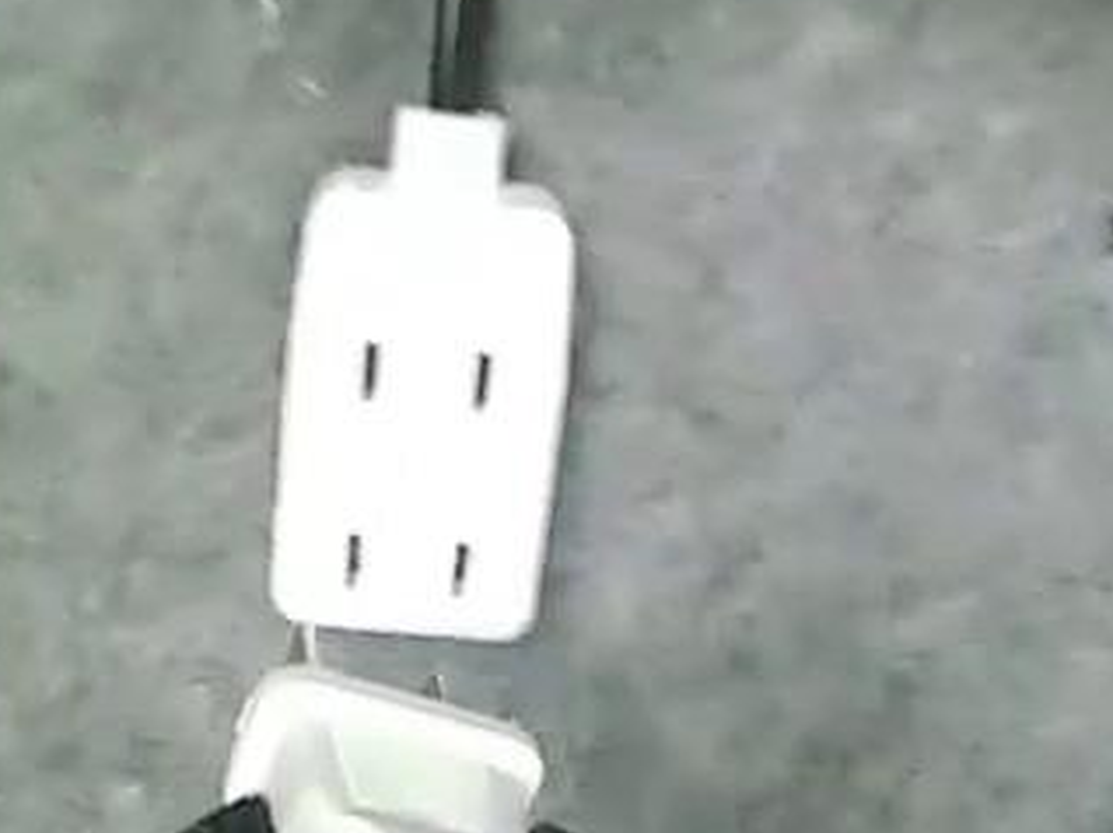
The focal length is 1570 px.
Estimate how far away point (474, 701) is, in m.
0.206
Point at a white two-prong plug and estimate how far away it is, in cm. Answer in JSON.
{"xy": [397, 813], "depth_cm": 12.2}
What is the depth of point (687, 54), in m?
0.173
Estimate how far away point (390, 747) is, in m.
0.127
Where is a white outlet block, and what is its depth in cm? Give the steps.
Pixel: (428, 404)
Endpoints: (403, 636), (450, 113)
Apparent size = sqrt((450 - 403)^2 + (636 - 113)^2) = 525 px
Real size: about 5.6 cm
Distance from the camera = focal length * real size / apparent size = 1570 * 5.6 / 525 = 16.7 cm
